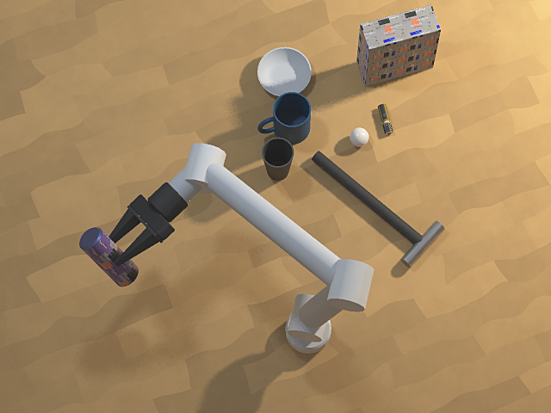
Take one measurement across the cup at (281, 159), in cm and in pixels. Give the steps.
Real span ≈ 6.1 cm
Edge pixels: (263, 159), (292, 159)
Span in pixels = 292 − 263 = 29 px
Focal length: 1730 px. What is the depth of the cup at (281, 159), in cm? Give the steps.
Depth = focal length × real span ÷ span in pixels = 1730 × 6.1 ÷ 29 = 363.9 cm
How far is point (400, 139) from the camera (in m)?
3.64
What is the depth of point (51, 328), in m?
3.52
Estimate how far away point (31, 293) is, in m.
3.54
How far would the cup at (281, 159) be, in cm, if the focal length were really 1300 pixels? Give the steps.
Depth = focal length × real span ÷ span in pixels = 1300 × 6.1 ÷ 29 = 273.4 cm
